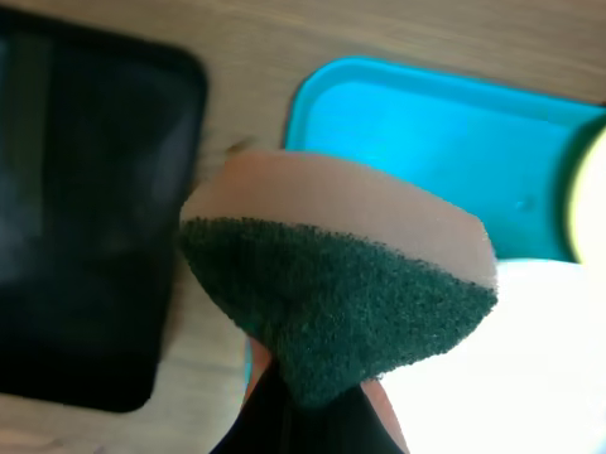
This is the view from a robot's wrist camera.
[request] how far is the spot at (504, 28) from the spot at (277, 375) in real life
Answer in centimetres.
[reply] 35.4 cm
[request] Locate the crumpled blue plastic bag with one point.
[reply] crumpled blue plastic bag not found
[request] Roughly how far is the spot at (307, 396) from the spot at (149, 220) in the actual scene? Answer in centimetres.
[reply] 28.7 cm
